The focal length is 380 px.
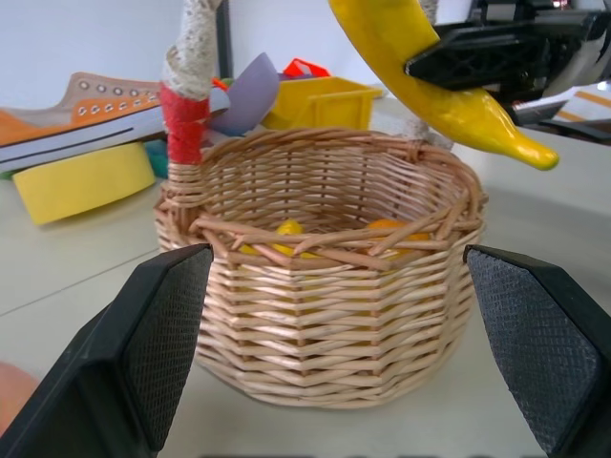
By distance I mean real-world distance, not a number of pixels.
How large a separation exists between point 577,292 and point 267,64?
504mm

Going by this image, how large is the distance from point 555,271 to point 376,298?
8.8 cm

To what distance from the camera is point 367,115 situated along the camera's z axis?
61.7 centimetres

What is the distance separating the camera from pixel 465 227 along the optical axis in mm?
169

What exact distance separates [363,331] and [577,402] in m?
0.11

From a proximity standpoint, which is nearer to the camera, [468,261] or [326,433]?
[468,261]

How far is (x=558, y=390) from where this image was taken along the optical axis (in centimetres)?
6.5

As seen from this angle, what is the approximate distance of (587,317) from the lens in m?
0.06

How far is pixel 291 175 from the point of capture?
316mm

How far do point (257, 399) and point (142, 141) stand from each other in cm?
34.5

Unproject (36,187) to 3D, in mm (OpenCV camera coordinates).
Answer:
(-260, -41, 356)

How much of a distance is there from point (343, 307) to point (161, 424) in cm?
9.9

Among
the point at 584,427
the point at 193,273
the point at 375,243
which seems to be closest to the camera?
the point at 584,427

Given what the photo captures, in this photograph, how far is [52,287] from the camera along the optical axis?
0.980 feet

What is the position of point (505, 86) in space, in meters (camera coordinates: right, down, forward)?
(0.104, -0.075, 0.193)

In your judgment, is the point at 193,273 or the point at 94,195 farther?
the point at 94,195

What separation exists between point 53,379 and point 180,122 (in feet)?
0.37

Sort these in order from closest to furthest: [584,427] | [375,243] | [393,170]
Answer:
1. [584,427]
2. [375,243]
3. [393,170]

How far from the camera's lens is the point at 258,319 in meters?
0.17

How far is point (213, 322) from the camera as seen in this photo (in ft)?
0.58

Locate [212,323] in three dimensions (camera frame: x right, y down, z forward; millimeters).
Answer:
(-45, 45, 178)

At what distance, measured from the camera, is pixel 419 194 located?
273 millimetres
